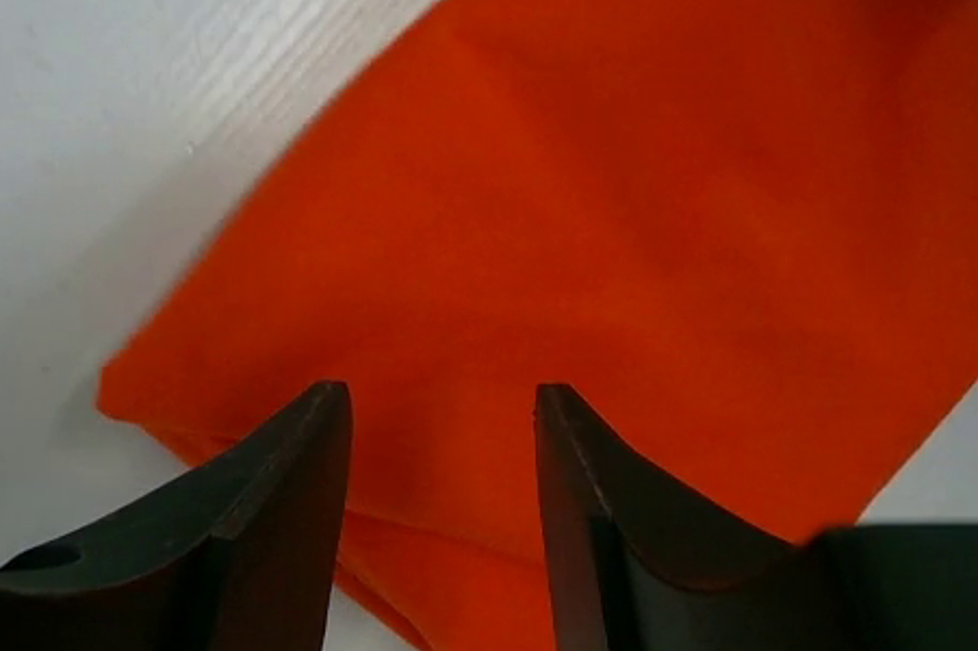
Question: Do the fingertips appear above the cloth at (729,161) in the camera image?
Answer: No.

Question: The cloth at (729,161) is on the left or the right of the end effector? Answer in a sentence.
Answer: From the hand's current position, the cloth at (729,161) is to the right.

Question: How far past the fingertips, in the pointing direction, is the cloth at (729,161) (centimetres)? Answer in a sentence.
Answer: The cloth at (729,161) lies ahead of the gripper tips, along the gripper axis, by 8.9 centimetres.

